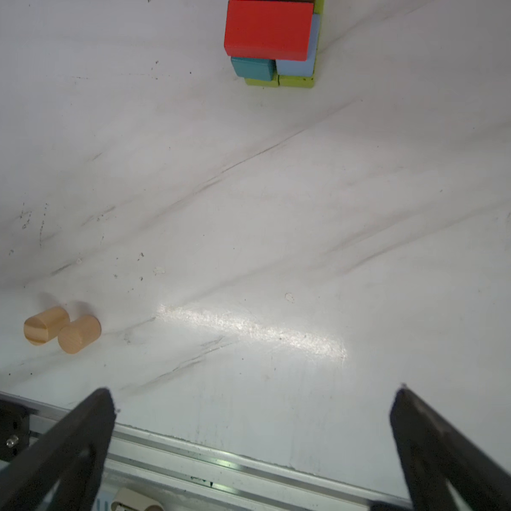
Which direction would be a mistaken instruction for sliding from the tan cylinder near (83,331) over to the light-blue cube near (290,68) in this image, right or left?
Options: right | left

left

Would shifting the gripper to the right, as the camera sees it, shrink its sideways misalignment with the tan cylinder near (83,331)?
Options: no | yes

no

